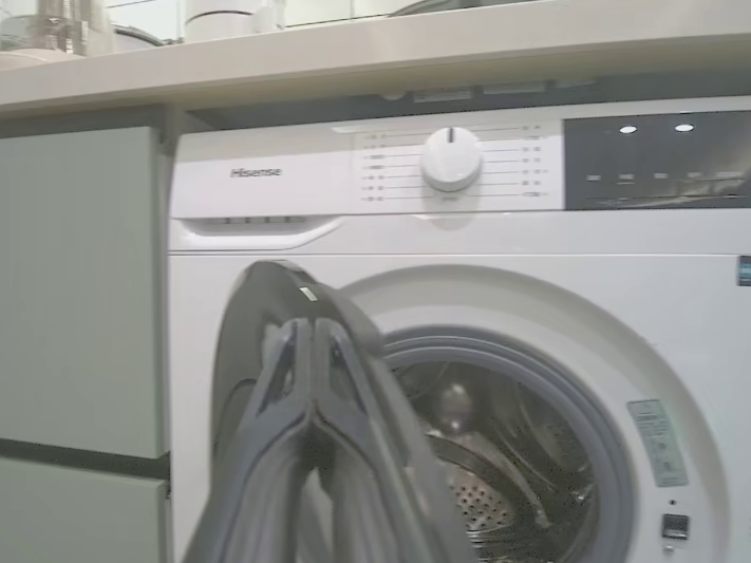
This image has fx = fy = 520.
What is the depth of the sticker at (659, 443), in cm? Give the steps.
Real span ~ 8.0 cm
Endpoints: (644, 401), (676, 486)
Span in the image = sqrt((676 - 644)**2 + (486 - 401)**2) = 91 px
Depth = focal length * real span / span in the image = 520 * 8.0 / 91 = 45.7 cm
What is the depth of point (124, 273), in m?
0.556
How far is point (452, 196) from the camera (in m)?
0.466
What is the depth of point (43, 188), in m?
0.577
